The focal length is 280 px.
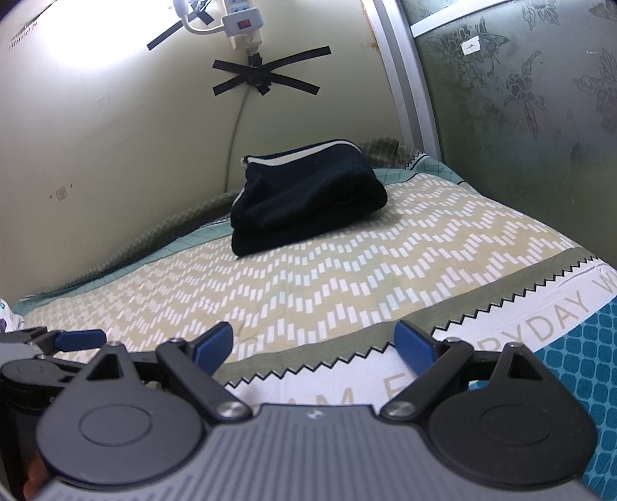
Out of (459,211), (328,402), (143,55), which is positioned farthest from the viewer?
(143,55)

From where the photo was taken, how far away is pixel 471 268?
7.38 inches

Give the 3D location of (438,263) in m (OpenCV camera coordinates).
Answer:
(0.091, 0.003, 0.205)

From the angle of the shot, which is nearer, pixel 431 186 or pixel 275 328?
pixel 275 328

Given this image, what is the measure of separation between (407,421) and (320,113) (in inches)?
21.66

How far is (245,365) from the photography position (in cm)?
17.1

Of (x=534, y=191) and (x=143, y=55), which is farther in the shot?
(x=143, y=55)

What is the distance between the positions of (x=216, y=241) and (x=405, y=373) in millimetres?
356

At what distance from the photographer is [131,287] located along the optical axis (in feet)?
1.191

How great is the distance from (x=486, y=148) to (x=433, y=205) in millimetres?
156

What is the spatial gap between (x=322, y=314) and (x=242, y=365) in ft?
0.212

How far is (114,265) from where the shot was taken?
0.496 m

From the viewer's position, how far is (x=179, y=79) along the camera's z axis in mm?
426

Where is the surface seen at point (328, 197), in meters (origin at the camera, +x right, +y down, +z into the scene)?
(0.011, -0.065, 0.302)

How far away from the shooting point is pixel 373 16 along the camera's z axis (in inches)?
16.05

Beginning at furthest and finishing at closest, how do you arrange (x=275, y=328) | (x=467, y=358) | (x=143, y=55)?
(x=143, y=55), (x=275, y=328), (x=467, y=358)

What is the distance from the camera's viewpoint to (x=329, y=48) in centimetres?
45.2

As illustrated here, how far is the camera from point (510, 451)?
0.038 metres

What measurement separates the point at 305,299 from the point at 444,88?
15.59 inches

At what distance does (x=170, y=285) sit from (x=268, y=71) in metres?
0.414

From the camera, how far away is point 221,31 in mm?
363

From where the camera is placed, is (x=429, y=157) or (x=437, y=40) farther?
(x=429, y=157)

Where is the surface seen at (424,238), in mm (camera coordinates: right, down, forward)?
(95, -18, 246)
